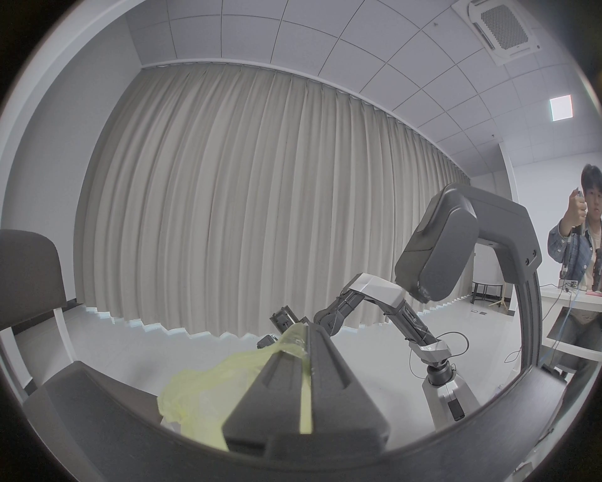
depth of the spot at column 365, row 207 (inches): 60.5
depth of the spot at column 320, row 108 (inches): 58.5
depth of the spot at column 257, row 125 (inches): 50.8
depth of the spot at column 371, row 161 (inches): 63.4
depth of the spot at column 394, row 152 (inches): 69.3
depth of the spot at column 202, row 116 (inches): 45.5
